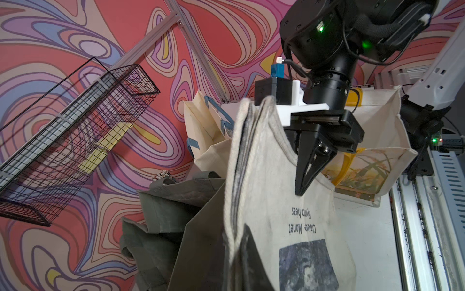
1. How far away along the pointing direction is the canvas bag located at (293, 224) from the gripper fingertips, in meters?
0.047
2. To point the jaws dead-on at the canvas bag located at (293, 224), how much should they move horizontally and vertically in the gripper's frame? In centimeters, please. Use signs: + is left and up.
[-5.9, -5.1]
